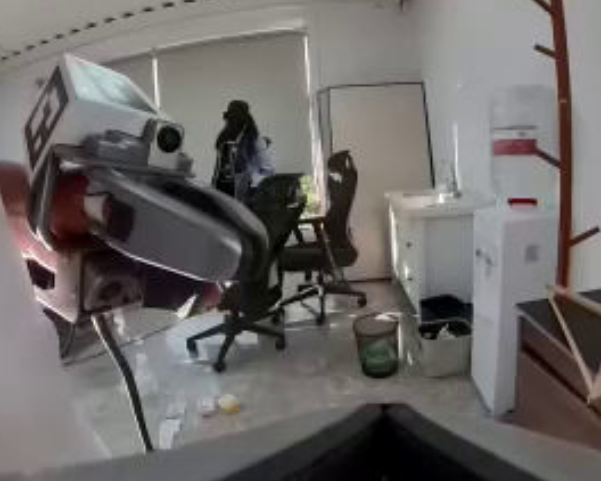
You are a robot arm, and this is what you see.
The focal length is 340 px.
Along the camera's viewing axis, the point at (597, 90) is 0.7 metres out.
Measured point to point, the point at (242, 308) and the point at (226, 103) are 2.6 metres apart.
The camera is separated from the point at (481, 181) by 1.8 metres.
